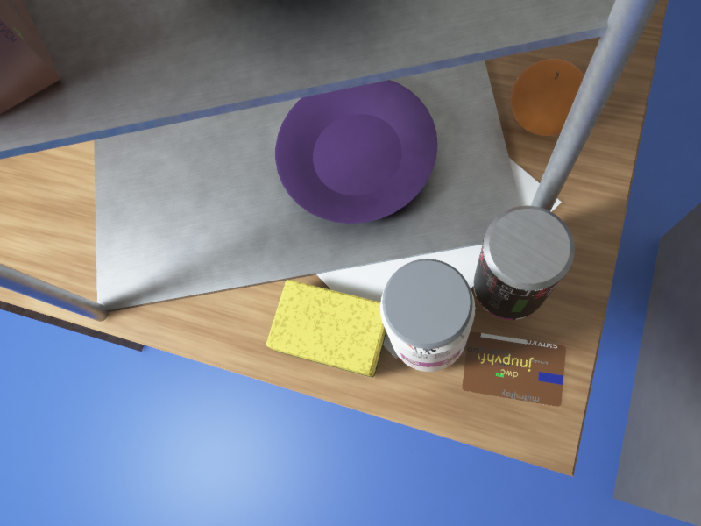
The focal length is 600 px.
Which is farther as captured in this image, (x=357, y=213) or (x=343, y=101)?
(x=343, y=101)

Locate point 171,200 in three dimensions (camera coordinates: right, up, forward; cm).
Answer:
(-18.6, 6.5, 62.6)

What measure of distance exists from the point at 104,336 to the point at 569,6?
1133 mm

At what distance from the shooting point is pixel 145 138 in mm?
651

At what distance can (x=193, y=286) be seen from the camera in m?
0.60

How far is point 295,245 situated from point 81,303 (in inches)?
8.11

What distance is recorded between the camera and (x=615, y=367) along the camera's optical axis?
1.23 meters

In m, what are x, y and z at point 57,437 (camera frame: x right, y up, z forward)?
(-0.651, -0.386, 1.338)

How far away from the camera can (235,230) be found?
60.7cm

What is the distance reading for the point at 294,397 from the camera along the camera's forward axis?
4.243ft

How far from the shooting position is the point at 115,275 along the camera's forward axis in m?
0.61

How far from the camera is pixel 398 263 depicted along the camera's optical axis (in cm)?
58.0

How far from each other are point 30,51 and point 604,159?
0.50 meters

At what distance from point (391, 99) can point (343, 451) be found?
84.9 cm

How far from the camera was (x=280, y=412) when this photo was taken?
128.8 cm

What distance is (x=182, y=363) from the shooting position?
4.420ft

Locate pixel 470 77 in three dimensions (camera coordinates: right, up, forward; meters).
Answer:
(0.124, 0.191, 0.620)

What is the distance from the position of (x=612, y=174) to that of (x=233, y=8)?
0.41 metres

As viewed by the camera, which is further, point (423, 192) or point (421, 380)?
point (423, 192)

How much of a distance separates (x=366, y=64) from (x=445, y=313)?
0.19m

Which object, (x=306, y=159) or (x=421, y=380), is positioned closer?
(x=421, y=380)
